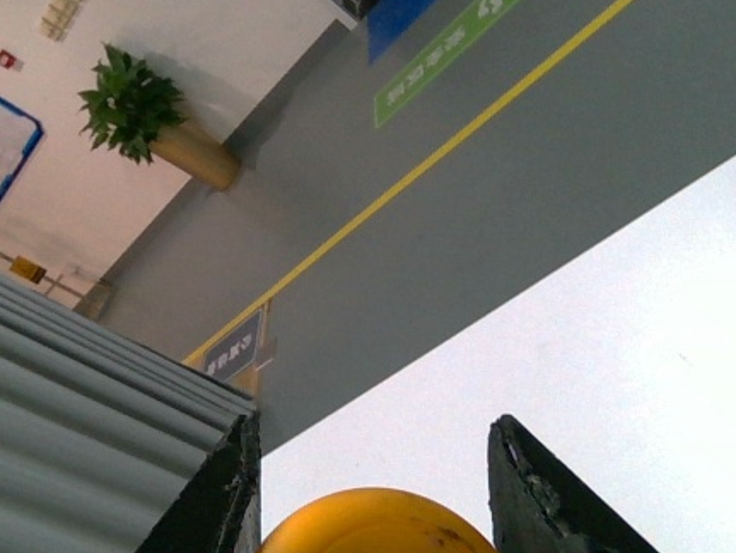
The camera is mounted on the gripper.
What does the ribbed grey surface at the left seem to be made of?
It seems to be made of metal.

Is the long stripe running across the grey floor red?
No, the long stripe on the floor is yellow.

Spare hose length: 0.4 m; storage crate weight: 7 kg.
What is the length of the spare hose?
0.4 m

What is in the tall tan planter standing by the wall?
A leafy green plant

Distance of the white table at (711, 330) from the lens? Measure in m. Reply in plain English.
Around 0.433 metres.

